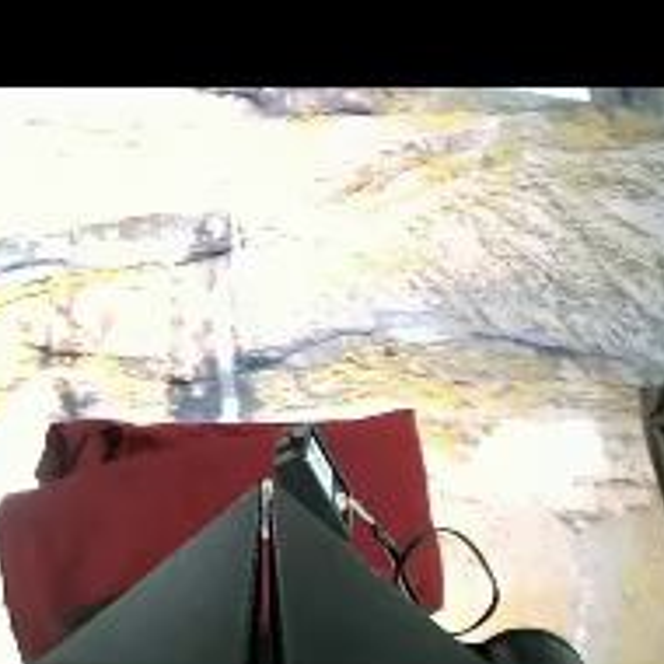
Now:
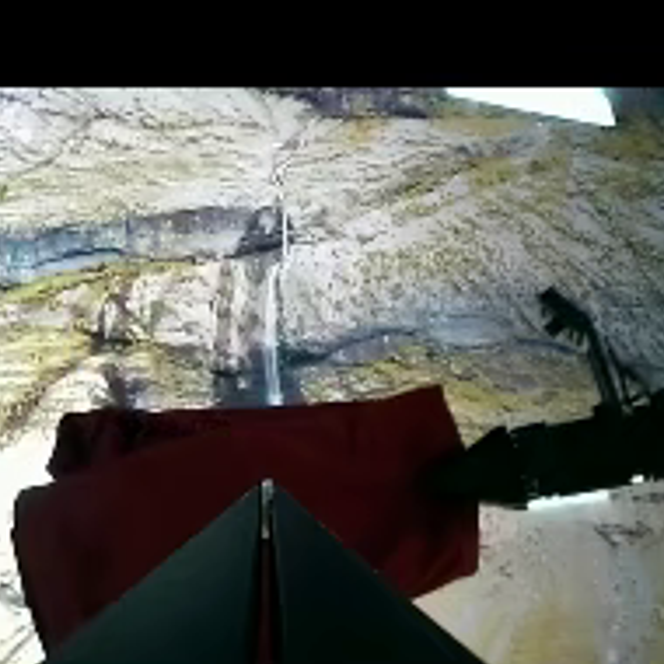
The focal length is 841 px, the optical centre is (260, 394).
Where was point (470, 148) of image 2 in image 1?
[419, 144]
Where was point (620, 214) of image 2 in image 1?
[573, 206]
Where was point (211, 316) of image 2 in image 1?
[163, 324]
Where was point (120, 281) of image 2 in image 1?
[66, 292]
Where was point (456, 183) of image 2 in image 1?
[407, 180]
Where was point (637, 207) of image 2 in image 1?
[589, 198]
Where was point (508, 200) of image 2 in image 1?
[461, 196]
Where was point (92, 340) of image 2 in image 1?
[40, 354]
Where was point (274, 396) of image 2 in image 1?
[230, 402]
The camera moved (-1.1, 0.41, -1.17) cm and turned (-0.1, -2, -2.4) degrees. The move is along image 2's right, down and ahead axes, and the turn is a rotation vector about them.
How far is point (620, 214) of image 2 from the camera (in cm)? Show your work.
In image 1: (573, 206)
Lens distortion: small
Corrected for the turn = (573, 206) rotated by (0.1, 2, 2.4) degrees = (615, 216)
Shift in x = 615 - 620 = -5 px, too small to triangulate
Depth by eye ≈ 87.7 cm
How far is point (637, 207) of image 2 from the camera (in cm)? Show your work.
In image 1: (589, 198)
Lens distortion: small
Corrected for the turn = (589, 198) rotated by (0.1, 2, 2.4) degrees = (632, 208)
Shift in x = 632 - 637 = -5 px, too small to triangulate
Depth by eye ≈ 89.2 cm
